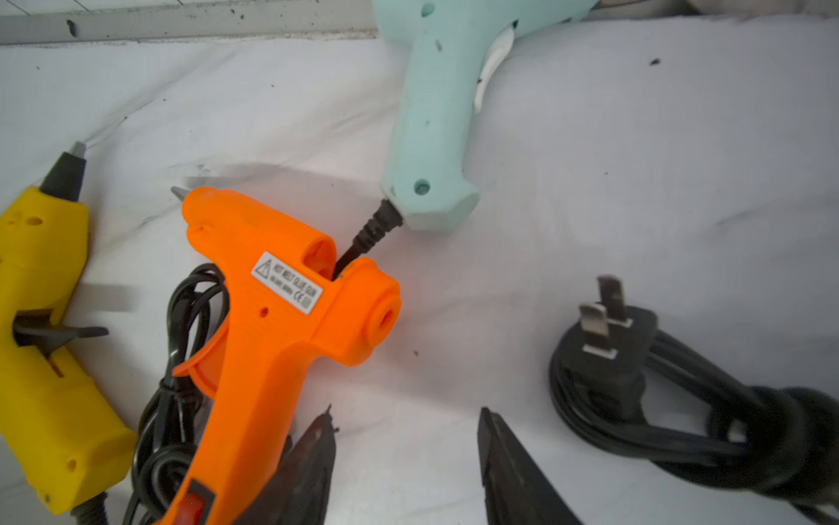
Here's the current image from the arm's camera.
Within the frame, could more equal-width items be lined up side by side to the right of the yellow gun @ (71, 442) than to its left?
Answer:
yes
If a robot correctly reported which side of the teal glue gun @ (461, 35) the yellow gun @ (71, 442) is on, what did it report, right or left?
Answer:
left
